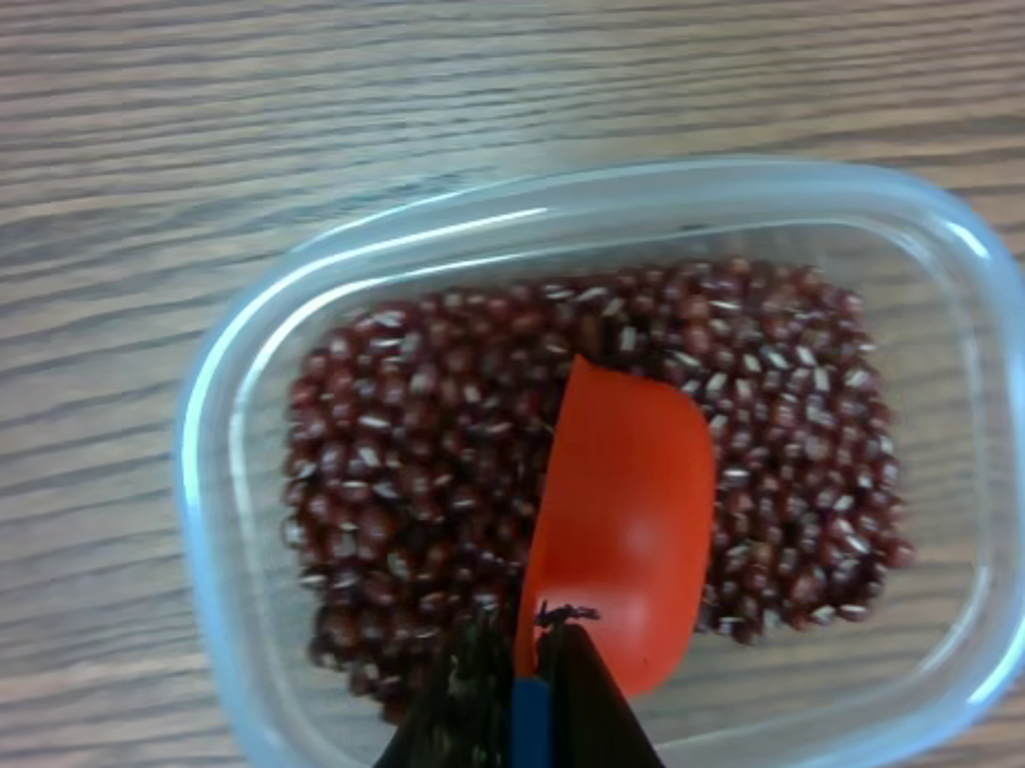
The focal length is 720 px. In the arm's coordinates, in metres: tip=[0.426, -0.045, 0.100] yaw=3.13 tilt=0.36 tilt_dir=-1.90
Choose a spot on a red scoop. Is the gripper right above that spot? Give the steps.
Red scoop: pixel (627, 521)
Spot straight below the gripper: (509, 537)
Gap right in the picture ≈ 0.018 m
Gap up in the picture ≈ 0.011 m
Picture right, in the arm's axes = (cos(yaw), sin(yaw)) = (cos(3.13), sin(3.13)) = (-1.000, 0.012)
Picture up, in the arm's axes = (-sin(yaw), cos(yaw)) = (-0.012, -1.000)
Move = gap right × picture right + gap up × picture up = 0.018 × (-1.000, 0.012) + 0.011 × (-0.012, -1.000) = (-0.018, -0.011) m
Goal = tip + move = (0.426, -0.045) + (-0.018, -0.011) = (0.408, -0.056) m
Length of the move = √((-0.018)² + (-0.011)²) = 0.021 m
Lined up (within 0.02 m)? 0.021 ≥ 0.02, so no
